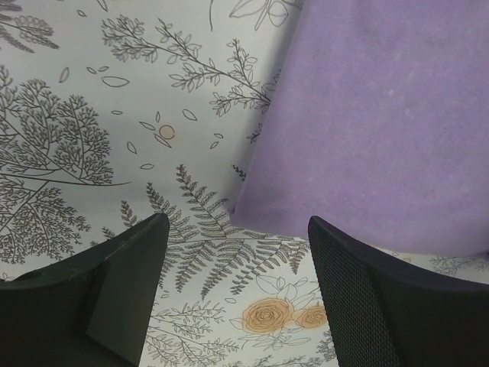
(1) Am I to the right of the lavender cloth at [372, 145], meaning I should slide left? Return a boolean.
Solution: false
